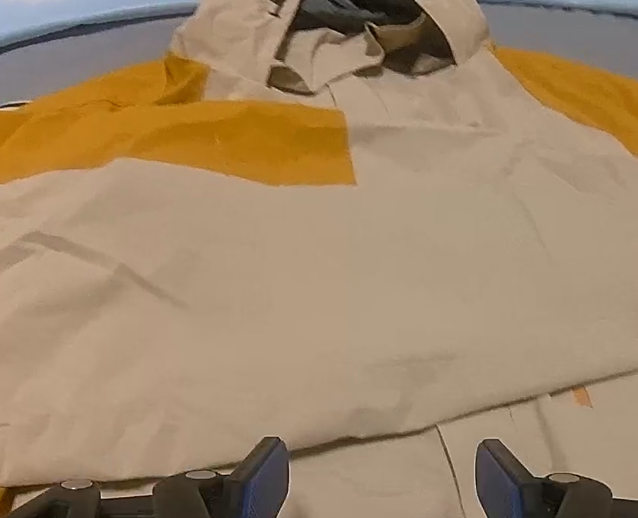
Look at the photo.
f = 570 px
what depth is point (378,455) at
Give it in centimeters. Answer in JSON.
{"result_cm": 23.8}

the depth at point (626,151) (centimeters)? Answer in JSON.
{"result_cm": 37.5}

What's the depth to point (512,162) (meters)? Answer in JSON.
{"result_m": 0.349}

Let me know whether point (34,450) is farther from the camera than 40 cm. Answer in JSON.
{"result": false}

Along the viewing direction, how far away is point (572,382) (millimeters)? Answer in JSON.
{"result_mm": 253}

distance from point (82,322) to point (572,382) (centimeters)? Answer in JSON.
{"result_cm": 24.3}

